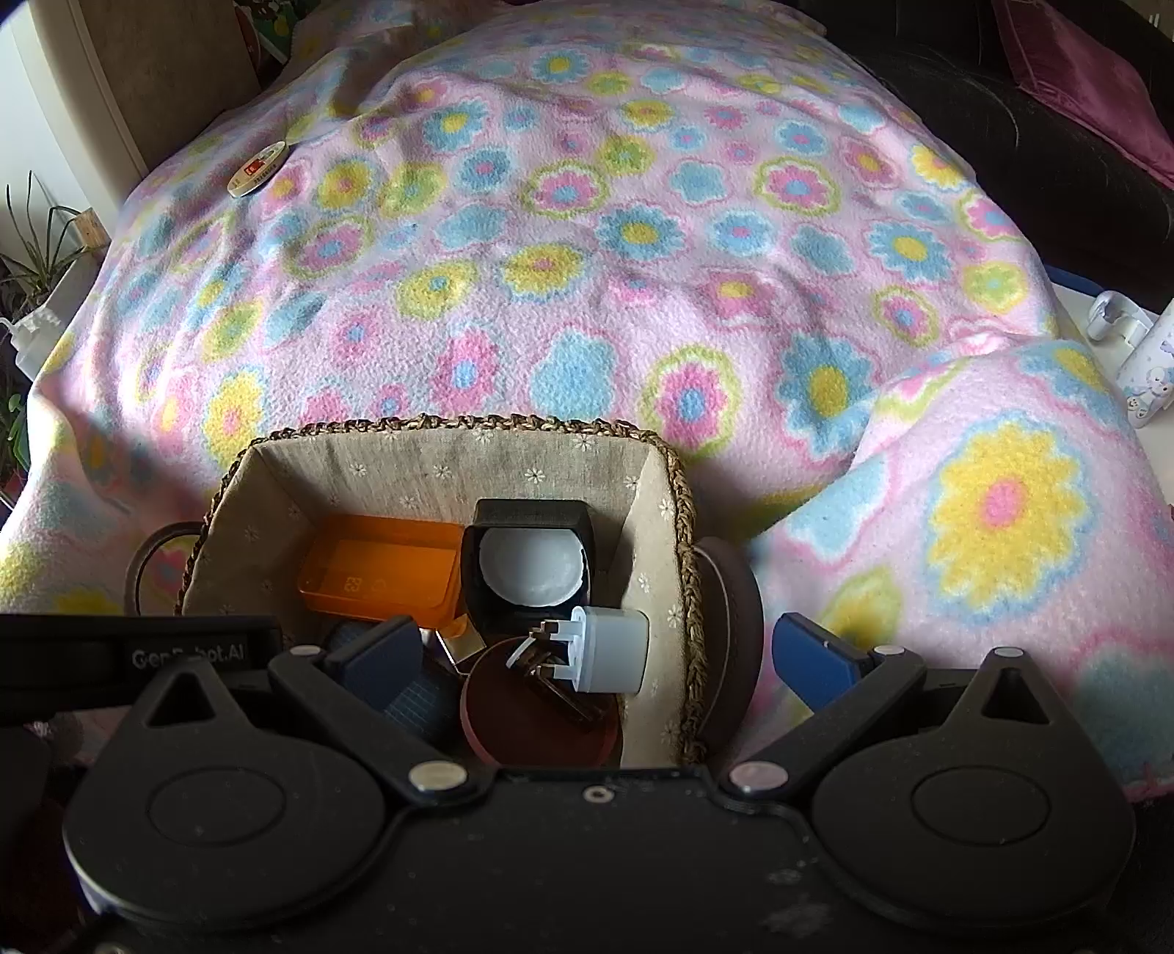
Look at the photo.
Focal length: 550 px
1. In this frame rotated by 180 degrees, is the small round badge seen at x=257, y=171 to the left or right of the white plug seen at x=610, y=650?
Right
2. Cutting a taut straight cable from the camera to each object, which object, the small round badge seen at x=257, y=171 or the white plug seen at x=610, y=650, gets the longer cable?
The small round badge
